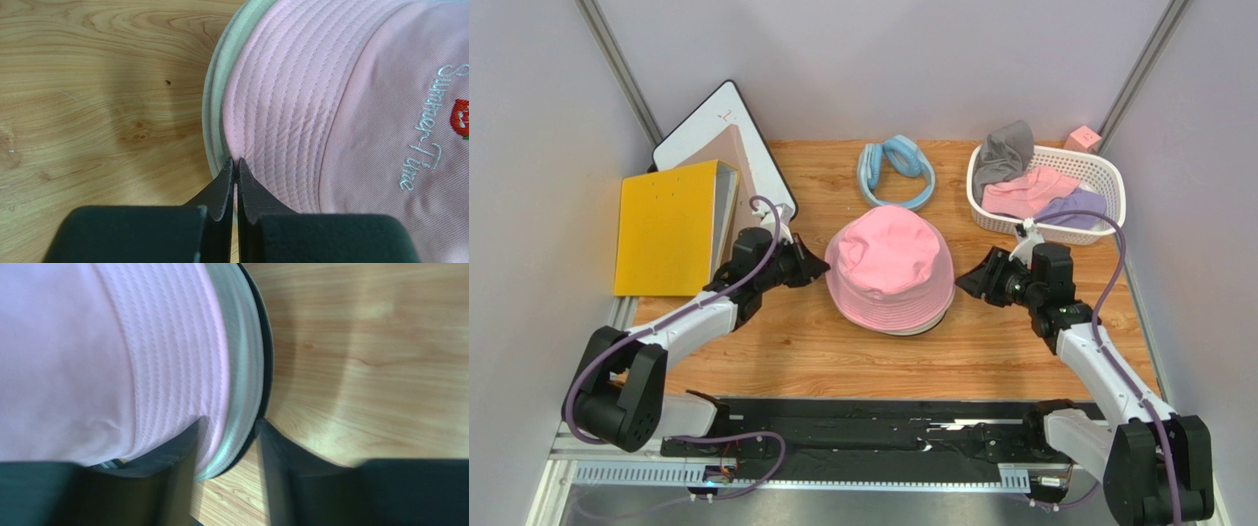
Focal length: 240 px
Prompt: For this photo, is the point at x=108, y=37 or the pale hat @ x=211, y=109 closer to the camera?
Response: pale hat @ x=211, y=109

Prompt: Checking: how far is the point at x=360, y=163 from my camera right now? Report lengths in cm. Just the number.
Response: 14.2

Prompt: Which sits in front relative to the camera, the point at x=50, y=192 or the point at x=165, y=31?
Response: point at x=50, y=192

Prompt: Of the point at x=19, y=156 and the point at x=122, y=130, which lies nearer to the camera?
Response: point at x=19, y=156

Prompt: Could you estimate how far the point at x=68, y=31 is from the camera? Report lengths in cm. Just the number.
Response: 19.2

